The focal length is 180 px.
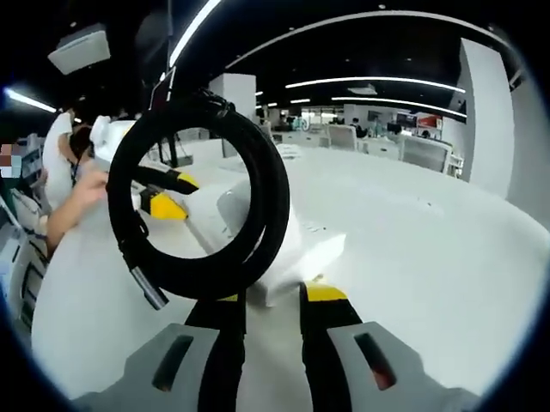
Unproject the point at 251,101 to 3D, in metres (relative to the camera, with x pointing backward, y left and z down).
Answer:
(-4.176, 0.603, -2.725)

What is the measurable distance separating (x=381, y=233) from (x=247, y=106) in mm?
4814

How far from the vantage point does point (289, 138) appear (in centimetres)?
284.3

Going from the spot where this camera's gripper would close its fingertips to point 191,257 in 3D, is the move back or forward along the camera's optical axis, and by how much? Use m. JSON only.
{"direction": "forward", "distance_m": 0.040}

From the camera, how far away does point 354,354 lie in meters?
0.044

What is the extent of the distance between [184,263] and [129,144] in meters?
0.069

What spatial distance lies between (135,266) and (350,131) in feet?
7.402

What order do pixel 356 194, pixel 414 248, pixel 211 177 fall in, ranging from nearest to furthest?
pixel 414 248
pixel 356 194
pixel 211 177

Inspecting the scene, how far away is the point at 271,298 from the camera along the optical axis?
11.3 centimetres

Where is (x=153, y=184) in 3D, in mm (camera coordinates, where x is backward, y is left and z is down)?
(-242, 192, -35)

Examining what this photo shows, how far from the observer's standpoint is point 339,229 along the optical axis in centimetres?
20.8

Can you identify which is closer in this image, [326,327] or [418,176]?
[326,327]

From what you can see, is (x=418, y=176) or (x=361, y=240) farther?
(x=418, y=176)

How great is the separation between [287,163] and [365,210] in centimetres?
33.5

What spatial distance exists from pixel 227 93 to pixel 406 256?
15.778 feet

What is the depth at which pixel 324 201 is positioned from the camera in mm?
282

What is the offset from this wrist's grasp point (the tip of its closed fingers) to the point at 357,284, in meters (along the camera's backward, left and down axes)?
(-0.004, -0.057, 0.010)

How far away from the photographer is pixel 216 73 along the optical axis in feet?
12.211

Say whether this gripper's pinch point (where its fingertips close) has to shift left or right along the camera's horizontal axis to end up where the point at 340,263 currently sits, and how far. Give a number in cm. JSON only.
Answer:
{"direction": "right", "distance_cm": 5.0}

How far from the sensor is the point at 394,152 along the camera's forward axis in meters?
1.642

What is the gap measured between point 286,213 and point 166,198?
0.192 metres

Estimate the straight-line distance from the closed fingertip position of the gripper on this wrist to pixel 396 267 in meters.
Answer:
0.108

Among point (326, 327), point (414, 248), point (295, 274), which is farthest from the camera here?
point (414, 248)

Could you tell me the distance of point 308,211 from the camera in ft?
0.829

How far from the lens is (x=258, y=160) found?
79 millimetres

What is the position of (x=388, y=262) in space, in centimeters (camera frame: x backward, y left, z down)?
(-15.1, -11.3, 5.6)

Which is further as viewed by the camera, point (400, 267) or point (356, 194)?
point (356, 194)
